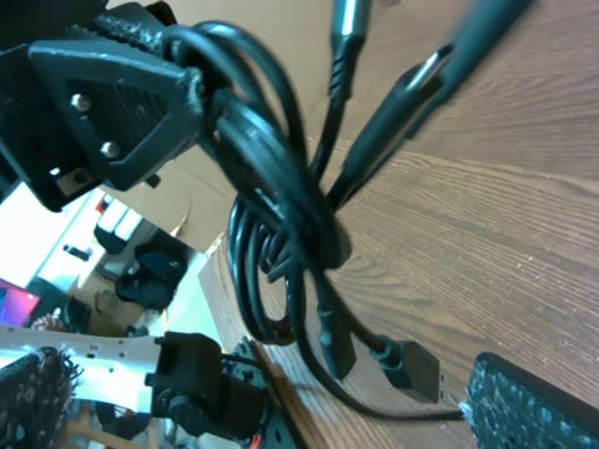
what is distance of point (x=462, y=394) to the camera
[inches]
Depth: 13.5 inches.

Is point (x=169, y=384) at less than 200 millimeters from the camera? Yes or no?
No

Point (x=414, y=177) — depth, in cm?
Close to 54.8 centimeters.

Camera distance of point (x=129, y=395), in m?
About 0.388 meters from the camera.

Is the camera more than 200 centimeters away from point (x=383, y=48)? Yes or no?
No

